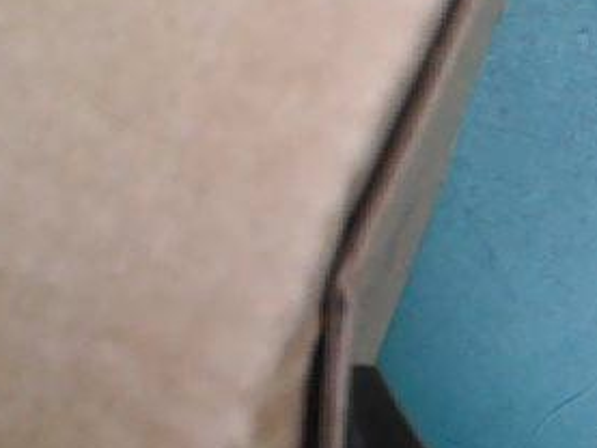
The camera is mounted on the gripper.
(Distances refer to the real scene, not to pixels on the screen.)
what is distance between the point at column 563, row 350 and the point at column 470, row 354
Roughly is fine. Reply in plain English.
distance from the point at column 563, row 350 to the point at column 470, row 354 is roughly 2cm

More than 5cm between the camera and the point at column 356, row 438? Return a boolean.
True

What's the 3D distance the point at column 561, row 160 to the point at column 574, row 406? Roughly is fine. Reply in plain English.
Straight-line distance, the point at column 561, row 160 to the point at column 574, row 406: 6cm.

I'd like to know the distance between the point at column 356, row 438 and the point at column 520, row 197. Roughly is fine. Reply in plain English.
Straight-line distance, the point at column 356, row 438 to the point at column 520, row 197: 17cm.

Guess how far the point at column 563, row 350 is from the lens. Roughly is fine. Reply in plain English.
The point at column 563, row 350 sits 26cm from the camera.

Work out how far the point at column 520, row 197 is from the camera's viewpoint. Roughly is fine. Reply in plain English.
Looking through the camera, the point at column 520, row 197 is about 26cm away.

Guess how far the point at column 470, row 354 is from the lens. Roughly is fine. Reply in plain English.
The point at column 470, row 354 lies at roughly 26cm from the camera.

